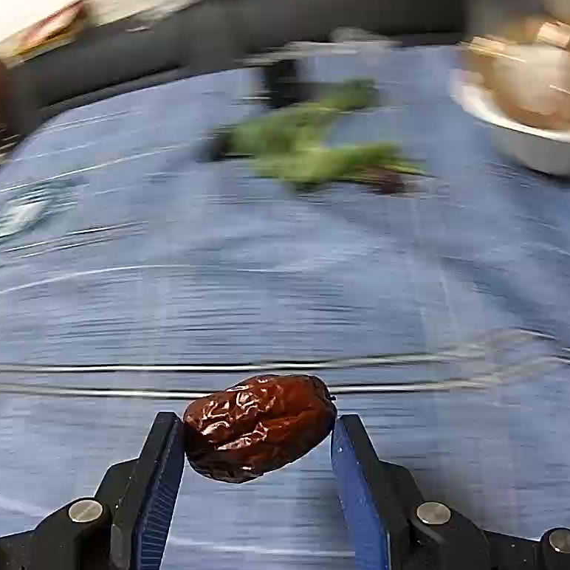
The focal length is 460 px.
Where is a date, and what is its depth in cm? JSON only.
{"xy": [258, 426], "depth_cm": 11.8}
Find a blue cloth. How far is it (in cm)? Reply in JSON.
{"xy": [483, 359], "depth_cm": 17.8}
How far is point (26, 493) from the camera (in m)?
0.190
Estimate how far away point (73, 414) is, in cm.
22.1
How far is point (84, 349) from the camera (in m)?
0.255
